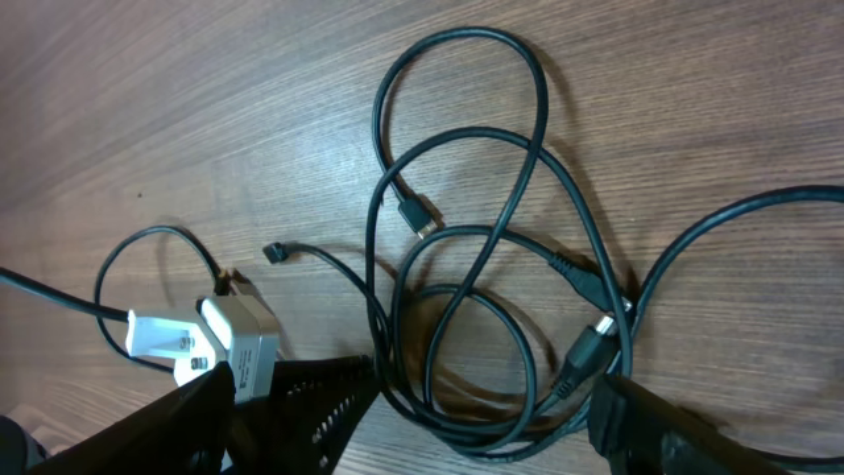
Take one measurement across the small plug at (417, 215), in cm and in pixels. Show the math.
Actual span ≈ 2.5 cm
Edge pixels: (405, 199), (429, 232)
Apparent span = √((429 - 405)² + (232 - 199)²) = 41 px
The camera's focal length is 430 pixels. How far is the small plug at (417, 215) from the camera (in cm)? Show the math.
Depth = focal length · actual span / apparent span = 430 · 2.5 / 41 = 26.2 cm
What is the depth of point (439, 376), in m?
0.27
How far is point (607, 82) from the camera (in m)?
0.21
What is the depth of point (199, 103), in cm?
36.9
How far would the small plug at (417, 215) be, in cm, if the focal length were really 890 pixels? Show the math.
Depth = focal length · actual span / apparent span = 890 · 2.5 / 41 = 54.3 cm
